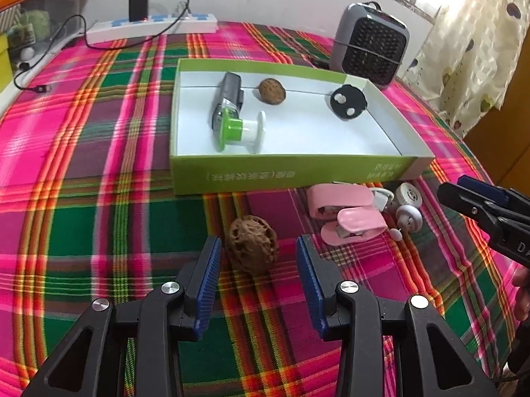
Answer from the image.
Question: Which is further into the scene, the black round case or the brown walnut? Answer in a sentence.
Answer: That would be the black round case.

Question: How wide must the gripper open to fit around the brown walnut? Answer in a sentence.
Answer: It measures about 29 millimeters.

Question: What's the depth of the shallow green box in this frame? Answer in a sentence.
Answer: It's 159 millimeters away.

